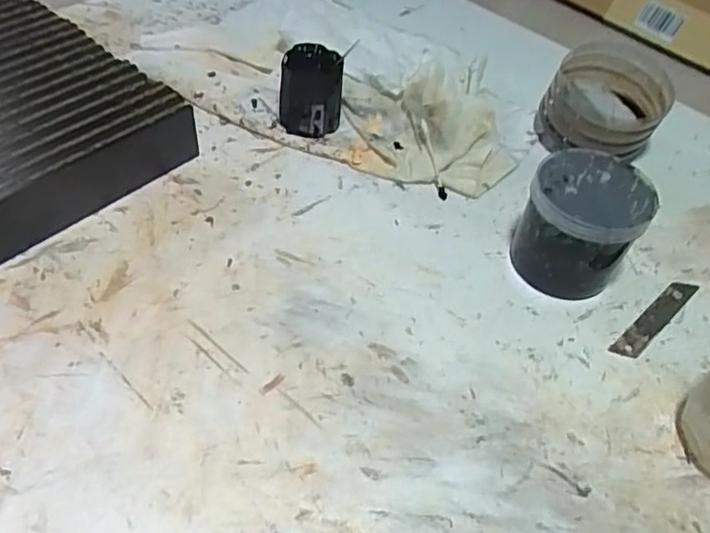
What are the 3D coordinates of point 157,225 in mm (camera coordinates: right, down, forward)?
(-153, -32, 479)

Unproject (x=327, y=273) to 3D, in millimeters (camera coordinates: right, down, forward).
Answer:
(-21, 5, 459)

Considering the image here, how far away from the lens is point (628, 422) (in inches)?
15.66

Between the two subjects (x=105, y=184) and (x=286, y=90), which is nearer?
(x=105, y=184)

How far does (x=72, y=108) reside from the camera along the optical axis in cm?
49.0

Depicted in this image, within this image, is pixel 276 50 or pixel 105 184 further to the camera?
pixel 276 50

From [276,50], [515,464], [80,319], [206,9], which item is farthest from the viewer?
[206,9]

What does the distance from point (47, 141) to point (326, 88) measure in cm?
22.6

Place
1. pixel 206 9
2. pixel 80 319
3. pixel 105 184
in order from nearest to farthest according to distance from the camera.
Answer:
pixel 80 319 < pixel 105 184 < pixel 206 9

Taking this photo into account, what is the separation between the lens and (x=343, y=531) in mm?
338

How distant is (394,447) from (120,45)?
1.671 ft

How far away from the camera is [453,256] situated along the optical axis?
479mm

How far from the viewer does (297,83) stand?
0.530m

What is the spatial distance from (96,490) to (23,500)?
38 mm

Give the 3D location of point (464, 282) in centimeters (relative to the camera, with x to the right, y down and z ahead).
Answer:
(8.3, 1.2, 46.4)

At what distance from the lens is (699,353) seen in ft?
1.438

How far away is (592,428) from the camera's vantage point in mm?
392

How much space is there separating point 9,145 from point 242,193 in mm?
175

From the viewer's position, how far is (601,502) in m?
0.362

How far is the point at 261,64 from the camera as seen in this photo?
0.620 metres

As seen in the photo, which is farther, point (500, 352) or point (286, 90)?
point (286, 90)

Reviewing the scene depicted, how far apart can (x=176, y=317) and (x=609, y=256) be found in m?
0.310

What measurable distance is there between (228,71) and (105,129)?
0.569 feet
